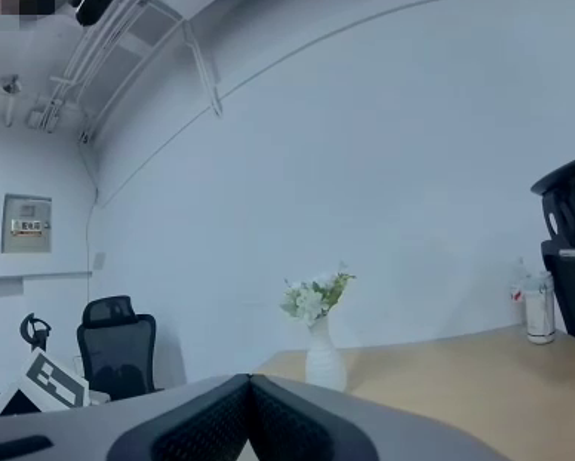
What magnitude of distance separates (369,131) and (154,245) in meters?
1.413

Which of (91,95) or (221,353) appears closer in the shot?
(221,353)

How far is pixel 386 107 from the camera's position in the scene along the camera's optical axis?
0.838 m

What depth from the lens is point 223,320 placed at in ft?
3.482

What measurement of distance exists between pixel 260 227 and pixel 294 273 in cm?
26.6

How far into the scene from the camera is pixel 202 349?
1.103 m

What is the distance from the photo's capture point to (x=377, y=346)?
0.747m

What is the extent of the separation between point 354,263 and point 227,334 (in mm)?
728

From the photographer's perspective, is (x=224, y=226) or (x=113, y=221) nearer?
(x=224, y=226)

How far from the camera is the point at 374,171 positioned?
838 millimetres

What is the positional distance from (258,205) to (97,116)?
7.572 feet

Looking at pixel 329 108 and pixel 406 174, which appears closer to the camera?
pixel 406 174

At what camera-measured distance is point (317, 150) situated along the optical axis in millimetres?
945

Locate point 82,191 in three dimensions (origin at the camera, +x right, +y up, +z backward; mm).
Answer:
(-2132, 501, -1803)

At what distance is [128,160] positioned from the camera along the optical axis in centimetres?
164.0

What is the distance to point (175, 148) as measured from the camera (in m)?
1.368

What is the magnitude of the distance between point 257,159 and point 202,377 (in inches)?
49.88

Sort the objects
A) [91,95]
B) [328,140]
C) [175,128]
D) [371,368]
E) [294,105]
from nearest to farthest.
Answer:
[371,368] → [328,140] → [294,105] → [175,128] → [91,95]

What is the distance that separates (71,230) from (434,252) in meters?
2.761

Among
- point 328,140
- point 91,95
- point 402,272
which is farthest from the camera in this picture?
point 91,95

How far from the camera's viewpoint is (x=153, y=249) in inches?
54.03

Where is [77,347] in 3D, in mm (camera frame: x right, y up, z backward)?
(-1903, -1016, -1318)

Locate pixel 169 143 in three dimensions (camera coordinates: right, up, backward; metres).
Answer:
(-0.793, 0.635, -1.404)
